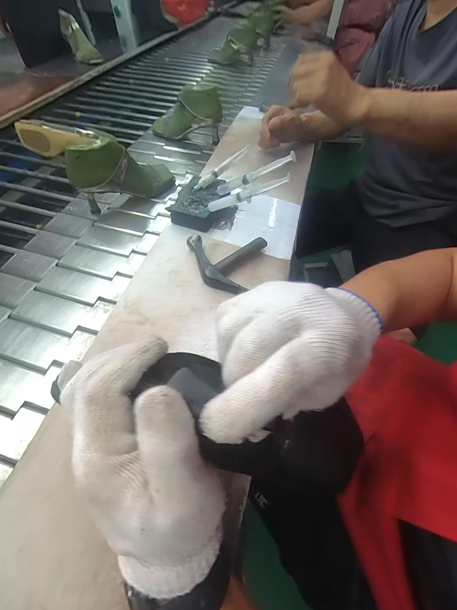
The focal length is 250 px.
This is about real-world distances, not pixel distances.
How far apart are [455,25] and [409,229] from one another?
42.2 centimetres

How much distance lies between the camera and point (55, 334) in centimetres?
41.4

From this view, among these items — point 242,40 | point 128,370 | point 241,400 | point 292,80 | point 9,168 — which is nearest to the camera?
point 241,400

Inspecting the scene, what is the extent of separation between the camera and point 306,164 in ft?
2.235

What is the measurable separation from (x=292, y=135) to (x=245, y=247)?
1.414ft

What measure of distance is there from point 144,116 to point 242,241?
805 millimetres

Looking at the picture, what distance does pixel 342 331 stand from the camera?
137mm

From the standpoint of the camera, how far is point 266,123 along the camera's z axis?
23.14 inches

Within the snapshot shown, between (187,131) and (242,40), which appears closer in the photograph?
(187,131)

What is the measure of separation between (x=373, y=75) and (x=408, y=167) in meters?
0.313

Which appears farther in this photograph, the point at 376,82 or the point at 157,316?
the point at 376,82

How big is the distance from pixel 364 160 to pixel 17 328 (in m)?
0.978

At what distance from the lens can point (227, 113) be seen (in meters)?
0.941

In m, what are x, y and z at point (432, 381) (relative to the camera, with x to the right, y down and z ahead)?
(0.339, 0.127, 0.413)

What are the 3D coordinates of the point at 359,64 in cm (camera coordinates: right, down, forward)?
(82.9, -151.9, 157.7)

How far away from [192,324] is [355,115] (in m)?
0.454

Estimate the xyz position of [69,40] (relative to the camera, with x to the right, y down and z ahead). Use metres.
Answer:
(-0.717, -1.187, 1.121)

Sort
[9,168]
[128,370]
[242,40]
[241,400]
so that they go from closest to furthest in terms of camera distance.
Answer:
1. [241,400]
2. [128,370]
3. [9,168]
4. [242,40]

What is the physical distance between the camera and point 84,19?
155.5 centimetres

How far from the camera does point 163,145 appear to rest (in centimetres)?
78.5

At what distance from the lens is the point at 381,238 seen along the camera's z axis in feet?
2.511

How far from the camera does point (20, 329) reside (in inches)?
16.39

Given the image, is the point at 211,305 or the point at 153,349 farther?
the point at 211,305
